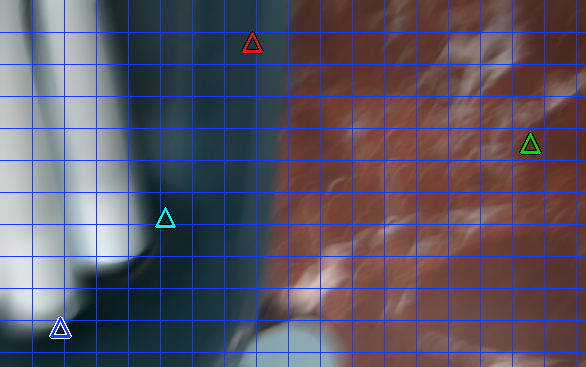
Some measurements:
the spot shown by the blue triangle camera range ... 15.0 cm
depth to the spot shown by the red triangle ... 11.3 cm
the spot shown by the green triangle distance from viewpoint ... 20.5 cm
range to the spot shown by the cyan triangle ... 17.1 cm
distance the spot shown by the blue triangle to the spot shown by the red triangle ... 10.7 cm
